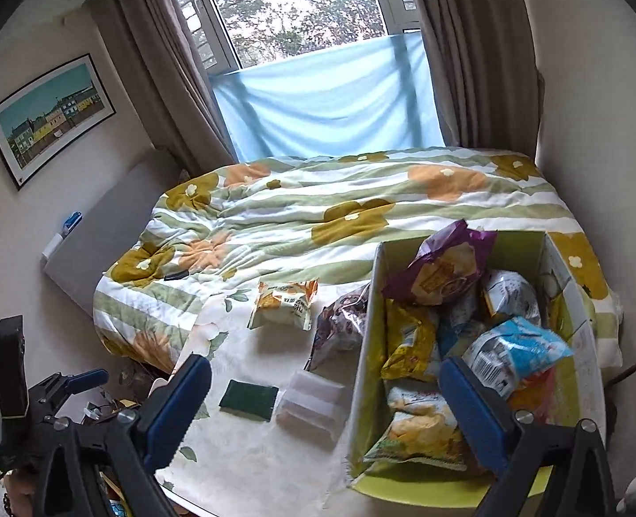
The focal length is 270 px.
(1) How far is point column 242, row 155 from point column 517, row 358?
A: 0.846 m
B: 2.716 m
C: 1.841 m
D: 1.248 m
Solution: C
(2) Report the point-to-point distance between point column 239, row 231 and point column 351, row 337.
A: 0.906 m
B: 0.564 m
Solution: A
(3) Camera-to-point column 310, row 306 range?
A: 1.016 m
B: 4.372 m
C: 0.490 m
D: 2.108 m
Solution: C
